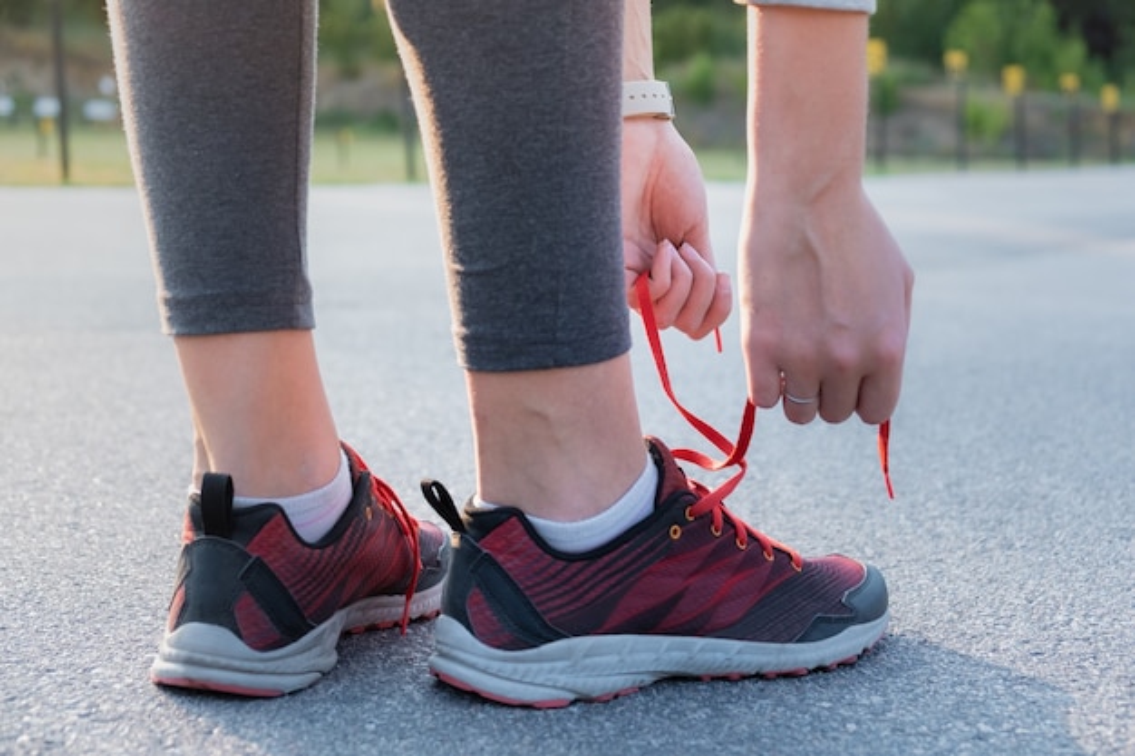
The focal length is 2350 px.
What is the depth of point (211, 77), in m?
1.38
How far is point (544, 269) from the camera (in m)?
1.32
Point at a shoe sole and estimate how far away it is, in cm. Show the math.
Position in the image: (626, 664)
Opposite edges: (430, 671), (876, 642)
Size in the image = sqrt((876 - 430)**2 + (671 - 642)**2) = 447 px
Actual size ~ 26.3 cm
Distance from the camera = focal length * actual size / size in the image = 2350 * 26.3 / 447 = 138.3 cm
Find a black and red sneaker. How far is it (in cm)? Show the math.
Position in the image: (640, 602)
Opposite edges: (445, 606), (883, 599)
Size in the image = sqrt((883 - 445)**2 + (606 - 599)**2) = 438 px
Actual size ~ 26.2 cm
Distance from the camera = focal length * actual size / size in the image = 2350 * 26.2 / 438 = 140.6 cm
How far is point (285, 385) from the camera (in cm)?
141.0
